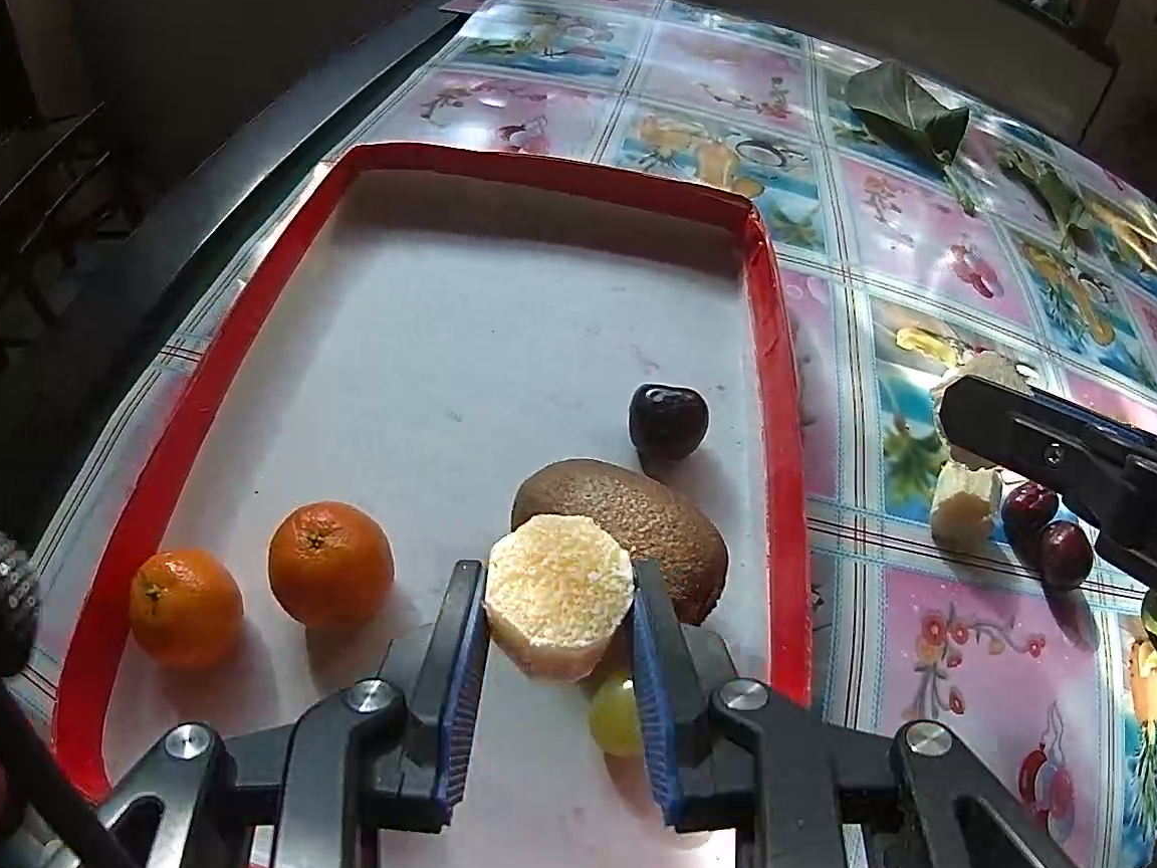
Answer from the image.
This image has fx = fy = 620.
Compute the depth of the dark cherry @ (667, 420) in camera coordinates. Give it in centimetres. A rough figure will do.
20 centimetres.
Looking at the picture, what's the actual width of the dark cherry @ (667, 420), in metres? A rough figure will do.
0.03 metres.
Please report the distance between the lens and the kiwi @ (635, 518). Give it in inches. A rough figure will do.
6 inches.
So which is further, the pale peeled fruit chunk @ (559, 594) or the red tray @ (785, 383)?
The red tray.
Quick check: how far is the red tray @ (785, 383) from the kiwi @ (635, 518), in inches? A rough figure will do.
4 inches.
